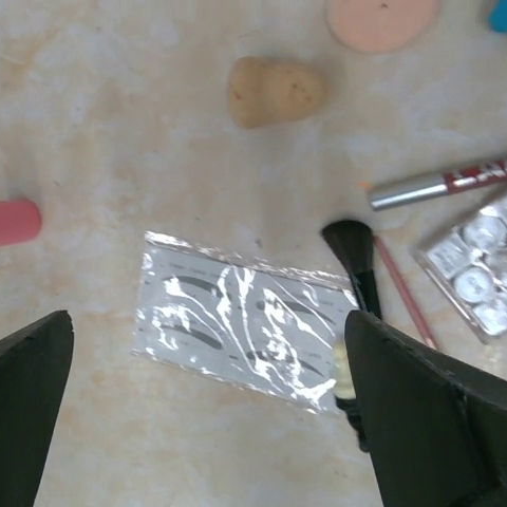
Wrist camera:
**Question:** From the wrist camera view, is the tan sponge at pixel (275, 90) on the gripper's left side?
A) No B) Yes
**Answer:** A

**Question:** Along the line the hand is pointing, how far ahead of the fingertips does the tan sponge at pixel (275, 90) lie?
A) 50 mm B) 86 mm C) 147 mm
**Answer:** C

**Question:** How much space is there between your fingertips and the eyebrow card at pixel (243, 322)?
A) 247 mm B) 163 mm
**Answer:** B

